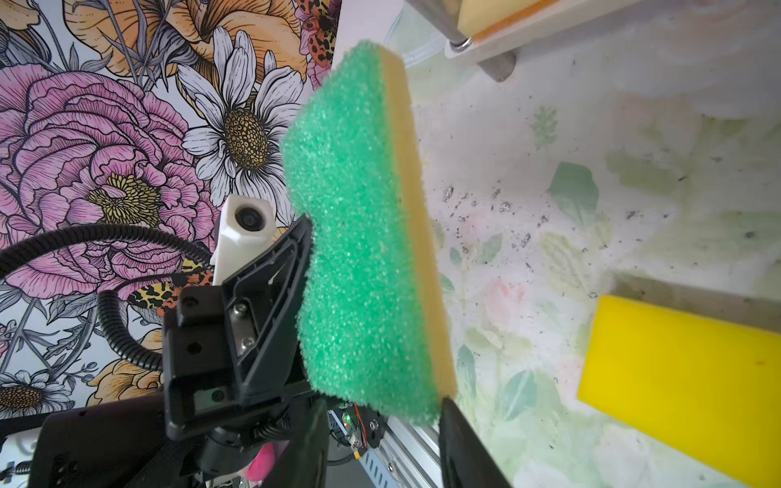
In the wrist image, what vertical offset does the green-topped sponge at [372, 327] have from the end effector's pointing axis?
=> Offset is 2.4 cm up.
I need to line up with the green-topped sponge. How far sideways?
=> Close to 0.4 cm to the left.
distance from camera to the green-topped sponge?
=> About 9.5 cm from the camera.
